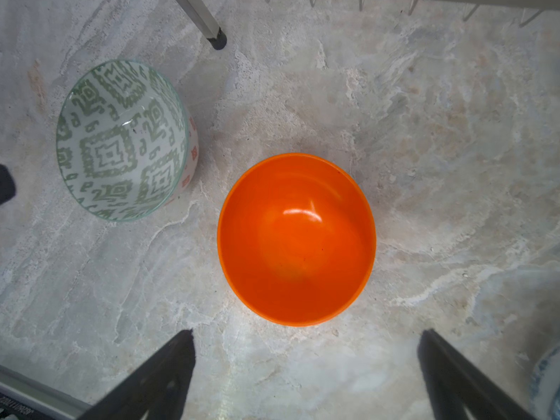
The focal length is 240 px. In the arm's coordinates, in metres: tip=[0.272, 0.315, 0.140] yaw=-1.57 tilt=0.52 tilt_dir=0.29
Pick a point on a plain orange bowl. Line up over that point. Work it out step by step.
Plain orange bowl: at (296, 240)
Where the gripper would land: (325, 275)
Gap right in the picture ~ -0.027 m
Gap up in the picture ~ 0.027 m
Picture right, in the arm's axes = (cos(yaw), sin(yaw)) = (cos(-1.57), sin(-1.57)) = (0.001, -1.000)
Picture up, in the arm's axes = (-sin(yaw), cos(yaw)) = (1.000, 0.001)
Move = gap right * picture right + gap up * picture up = -0.027 * (0.001, -1.000) + 0.027 * (1.000, 0.001) = (0.027, 0.027) m
New position = tip + move = (0.272, 0.315) + (0.027, 0.027) = (0.299, 0.342) m
Distance to move = sqrt(0.027**2 + 0.027**2) = 0.038 m
Already lined up (within 0.02 m)? 0.038 >= 0.02, so no
